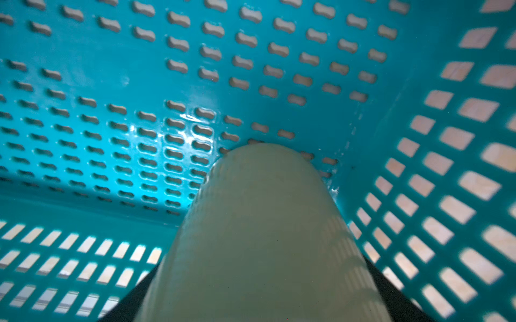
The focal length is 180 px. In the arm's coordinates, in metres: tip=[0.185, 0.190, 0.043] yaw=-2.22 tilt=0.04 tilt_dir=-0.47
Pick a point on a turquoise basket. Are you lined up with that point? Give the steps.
Turquoise basket: at (138, 87)
Spot straight below the gripper: (260, 212)
Error right in the image ≈ -0.064 m
Error up in the image ≈ 0.078 m
Image right, in the arm's axes = (cos(yaw), sin(yaw)) = (cos(-2.22), sin(-2.22)) = (-0.605, -0.797)
Image up, in the arm's axes = (-sin(yaw), cos(yaw)) = (0.797, -0.605)
Move = error right × image right + error up × image up = -0.064 × (-0.605, -0.797) + 0.078 × (0.797, -0.605) = (0.101, 0.004) m
Goal = tip + move = (0.185, 0.190) + (0.101, 0.004) = (0.286, 0.194) m
Distance to move = √(0.101² + 0.004²) = 0.101 m
Lined up (within 0.02 m)? 0.101 ≥ 0.02, so no
